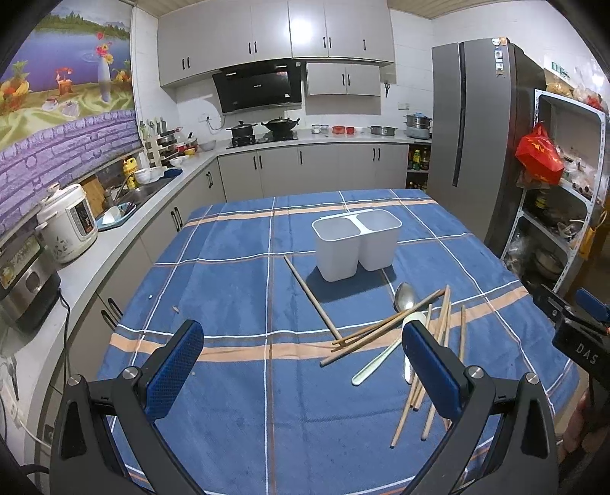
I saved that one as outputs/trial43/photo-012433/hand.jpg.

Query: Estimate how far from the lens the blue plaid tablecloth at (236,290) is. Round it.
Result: 0.41 m
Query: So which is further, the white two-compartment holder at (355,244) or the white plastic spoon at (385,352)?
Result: the white two-compartment holder
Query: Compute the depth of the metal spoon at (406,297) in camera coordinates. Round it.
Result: 0.35 m
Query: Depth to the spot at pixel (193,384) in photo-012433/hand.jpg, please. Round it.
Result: 0.26 m
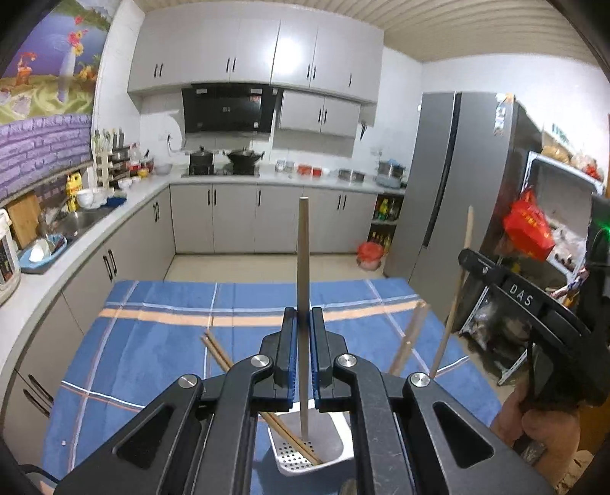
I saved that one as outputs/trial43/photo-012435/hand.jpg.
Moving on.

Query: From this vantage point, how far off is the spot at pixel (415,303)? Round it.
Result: 0.57 m
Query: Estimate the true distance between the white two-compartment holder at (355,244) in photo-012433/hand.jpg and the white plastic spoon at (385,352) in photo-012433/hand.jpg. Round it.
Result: 0.18 m
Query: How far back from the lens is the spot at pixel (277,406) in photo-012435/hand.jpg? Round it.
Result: 0.07 m
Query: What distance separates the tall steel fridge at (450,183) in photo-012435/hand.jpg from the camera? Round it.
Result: 1.34 m
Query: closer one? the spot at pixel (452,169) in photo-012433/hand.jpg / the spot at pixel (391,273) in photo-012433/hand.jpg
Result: the spot at pixel (391,273) in photo-012433/hand.jpg
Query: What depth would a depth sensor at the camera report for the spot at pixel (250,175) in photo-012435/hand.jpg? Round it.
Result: 1.99 m
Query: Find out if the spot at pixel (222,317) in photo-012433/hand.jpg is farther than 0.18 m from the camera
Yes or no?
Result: yes
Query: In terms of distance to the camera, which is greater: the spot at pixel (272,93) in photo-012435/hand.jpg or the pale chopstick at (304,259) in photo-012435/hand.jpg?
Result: the spot at pixel (272,93) in photo-012435/hand.jpg
